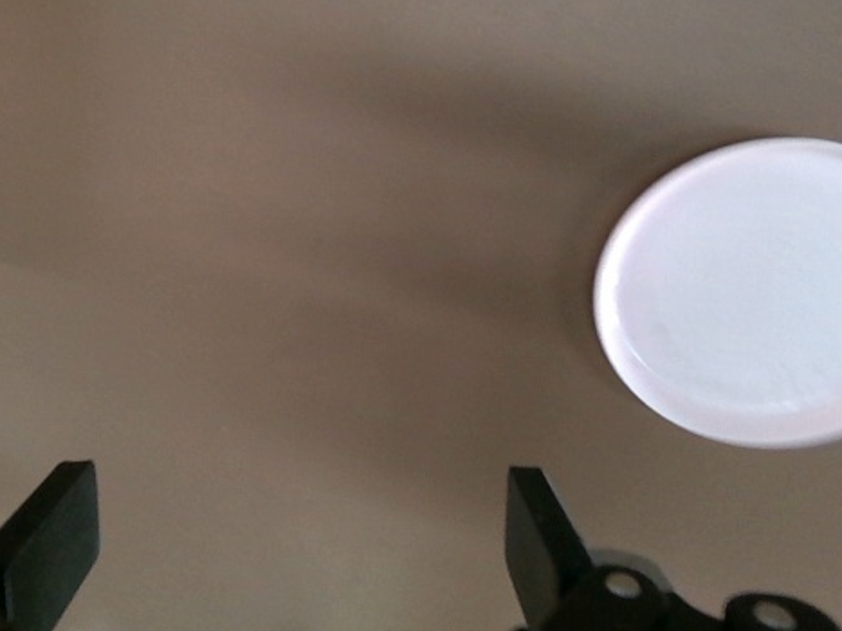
How far to the side of the end effector does the white-looking plate at pixel (759,287) lie?
0.246 m right.

If the gripper moves 0.57 m in the direction it points, is it still short of the white-looking plate at pixel (759,287), or not? (yes/no)
No.

